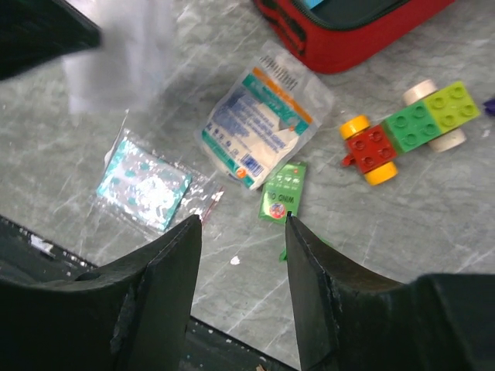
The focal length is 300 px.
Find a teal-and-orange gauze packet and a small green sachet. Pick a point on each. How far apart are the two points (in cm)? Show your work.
Teal-and-orange gauze packet: at (259, 124), depth ≈ 28.9 cm
Small green sachet: at (281, 191), depth ≈ 28.3 cm
Gap across the image ≈ 6.7 cm
Depth gap = 28.9 − 28.3 = 0.6 cm
Distance = √(gap across the image² + depth gap²) = √(6.7² + 0.6²) = 6.7 cm
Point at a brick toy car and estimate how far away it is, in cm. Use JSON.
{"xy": [405, 127], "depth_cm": 24.0}
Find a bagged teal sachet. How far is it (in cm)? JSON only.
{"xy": [144, 189], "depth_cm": 32.1}
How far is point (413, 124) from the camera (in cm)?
23.8
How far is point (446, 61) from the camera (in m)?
0.28
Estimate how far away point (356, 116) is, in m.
0.29
